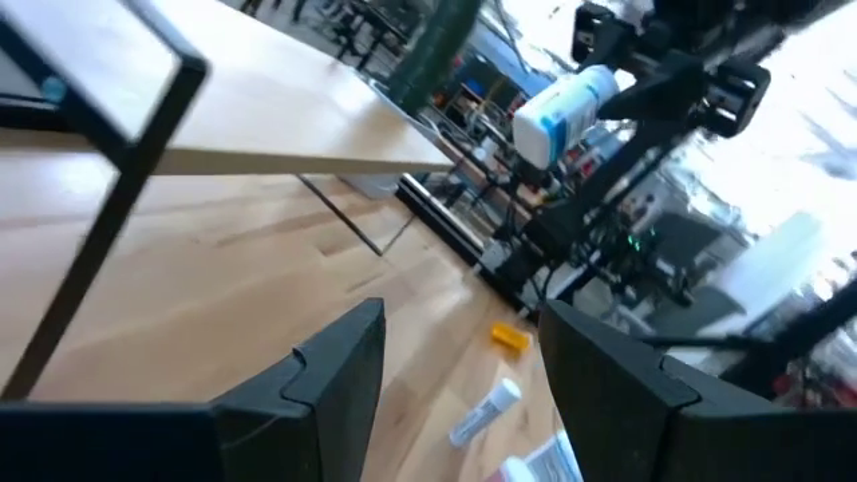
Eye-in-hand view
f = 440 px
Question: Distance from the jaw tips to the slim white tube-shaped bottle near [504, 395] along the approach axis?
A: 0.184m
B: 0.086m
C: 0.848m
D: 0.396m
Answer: A: 0.184m

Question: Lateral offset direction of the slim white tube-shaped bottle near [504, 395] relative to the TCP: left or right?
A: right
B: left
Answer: A: right

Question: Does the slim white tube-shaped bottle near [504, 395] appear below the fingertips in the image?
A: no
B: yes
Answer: B: yes

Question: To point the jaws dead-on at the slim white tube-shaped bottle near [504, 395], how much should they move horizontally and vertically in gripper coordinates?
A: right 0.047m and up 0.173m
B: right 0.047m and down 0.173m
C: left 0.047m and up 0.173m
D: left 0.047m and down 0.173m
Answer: B: right 0.047m and down 0.173m

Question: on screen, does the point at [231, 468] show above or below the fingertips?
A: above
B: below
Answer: B: below

